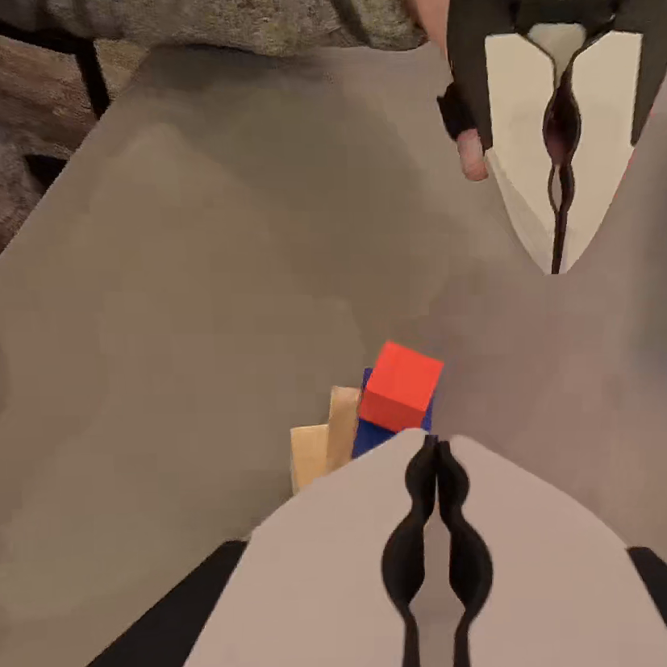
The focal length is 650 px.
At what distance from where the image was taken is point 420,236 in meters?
0.42

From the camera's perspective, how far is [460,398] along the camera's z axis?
1.176 ft

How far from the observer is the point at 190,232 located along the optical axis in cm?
40.7

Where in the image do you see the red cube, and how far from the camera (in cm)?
[402, 386], 20.6 cm

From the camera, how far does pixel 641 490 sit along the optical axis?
0.33 m

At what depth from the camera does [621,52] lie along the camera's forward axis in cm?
27.6

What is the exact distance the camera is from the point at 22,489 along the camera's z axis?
12.45 inches

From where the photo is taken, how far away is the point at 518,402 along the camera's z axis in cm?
35.9

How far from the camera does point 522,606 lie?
7.7cm
